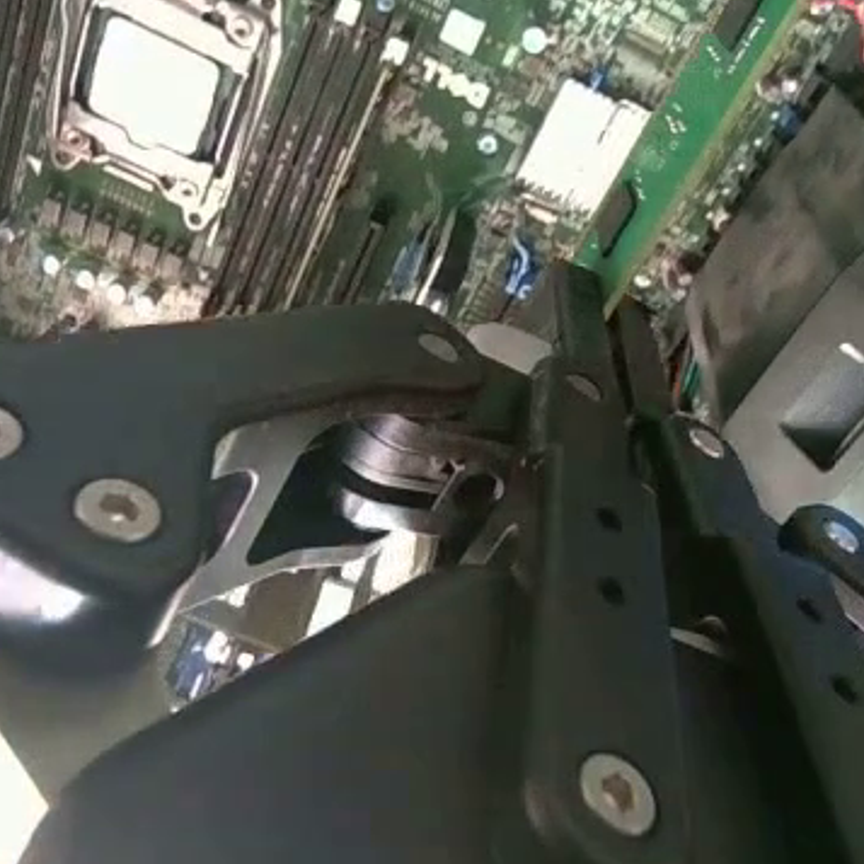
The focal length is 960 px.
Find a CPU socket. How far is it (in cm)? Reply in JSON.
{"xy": [168, 66], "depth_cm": 35.2}
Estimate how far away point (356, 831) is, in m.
0.063
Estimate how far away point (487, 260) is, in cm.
39.3
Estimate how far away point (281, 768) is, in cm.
6.5
